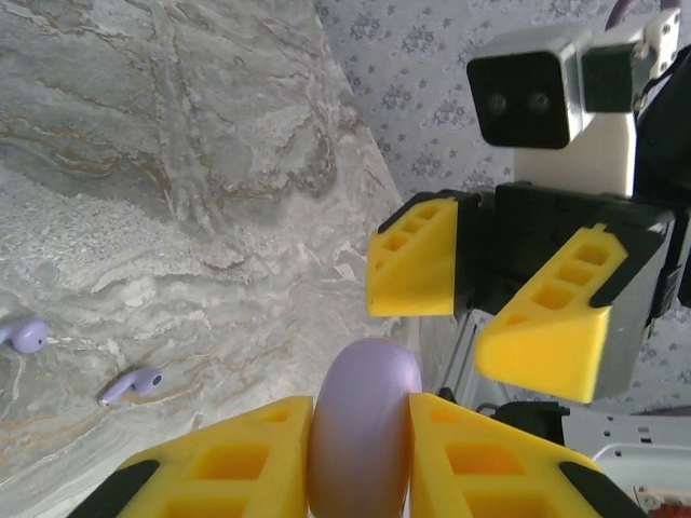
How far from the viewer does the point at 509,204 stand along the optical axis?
0.195 meters

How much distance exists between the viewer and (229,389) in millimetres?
291

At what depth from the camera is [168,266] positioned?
280 millimetres

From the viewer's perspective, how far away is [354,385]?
0.087 metres

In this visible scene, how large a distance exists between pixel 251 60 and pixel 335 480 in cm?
43.4

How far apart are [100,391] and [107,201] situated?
0.369 ft

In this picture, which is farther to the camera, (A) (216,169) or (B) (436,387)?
(B) (436,387)

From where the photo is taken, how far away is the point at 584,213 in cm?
17.0

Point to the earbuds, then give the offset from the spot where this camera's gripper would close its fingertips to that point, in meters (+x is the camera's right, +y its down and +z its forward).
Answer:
[132,382], offset (-0.123, 0.033, 0.140)

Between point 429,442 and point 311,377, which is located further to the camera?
point 311,377

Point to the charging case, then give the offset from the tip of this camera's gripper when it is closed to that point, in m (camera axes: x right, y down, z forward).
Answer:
(364, 421), offset (0.001, -0.004, -0.011)

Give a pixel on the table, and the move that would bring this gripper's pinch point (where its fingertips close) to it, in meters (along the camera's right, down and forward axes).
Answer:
[162,162], offset (-0.136, -0.104, 0.208)

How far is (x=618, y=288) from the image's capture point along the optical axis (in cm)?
12.4

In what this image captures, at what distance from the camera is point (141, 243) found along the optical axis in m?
0.269

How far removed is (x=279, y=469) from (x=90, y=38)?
327mm

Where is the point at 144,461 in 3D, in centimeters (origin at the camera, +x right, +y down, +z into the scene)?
(-3.1, 3.0, 6.3)

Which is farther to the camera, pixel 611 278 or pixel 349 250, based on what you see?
pixel 349 250

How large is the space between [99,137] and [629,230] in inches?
11.42

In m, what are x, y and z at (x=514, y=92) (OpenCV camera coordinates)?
(0.064, -0.065, 0.165)

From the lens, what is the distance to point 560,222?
17.9 cm
